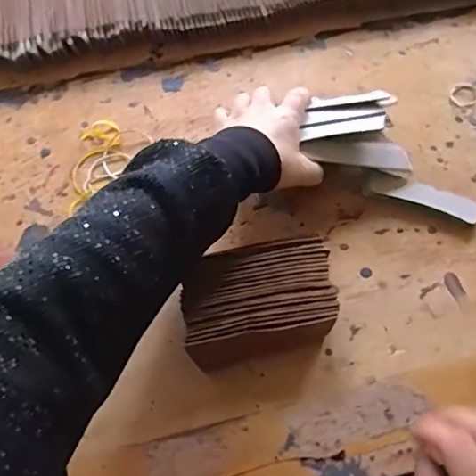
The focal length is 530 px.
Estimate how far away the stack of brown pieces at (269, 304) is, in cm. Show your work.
Edge pixels: (184, 322), (337, 288)
Physical span: about 13.2 cm
Apparent span = sqrt((337 - 184)^2 + (322 - 288)^2) = 157 px
Distance = focal length * physical span / apparent span = 530 * 13.2 / 157 = 44.6 cm
